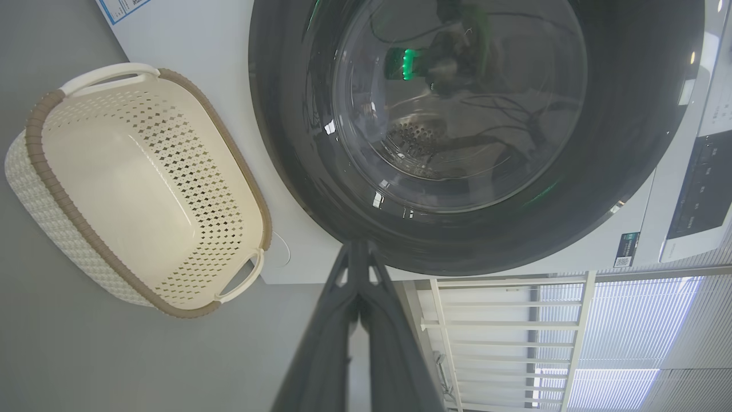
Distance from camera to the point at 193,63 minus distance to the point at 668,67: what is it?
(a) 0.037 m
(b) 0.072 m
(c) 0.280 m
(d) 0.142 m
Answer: (d)
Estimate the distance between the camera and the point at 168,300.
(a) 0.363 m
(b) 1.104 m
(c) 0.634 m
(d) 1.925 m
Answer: (a)
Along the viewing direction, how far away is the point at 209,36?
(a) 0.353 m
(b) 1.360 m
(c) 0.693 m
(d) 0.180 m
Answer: (a)
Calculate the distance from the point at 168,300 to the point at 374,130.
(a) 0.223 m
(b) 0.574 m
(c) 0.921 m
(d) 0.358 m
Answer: (d)
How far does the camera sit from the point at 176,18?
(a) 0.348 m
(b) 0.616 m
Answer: (a)
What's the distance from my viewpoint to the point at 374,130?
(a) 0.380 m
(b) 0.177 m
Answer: (a)
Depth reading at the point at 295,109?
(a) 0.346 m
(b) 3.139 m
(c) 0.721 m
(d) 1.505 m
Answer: (a)
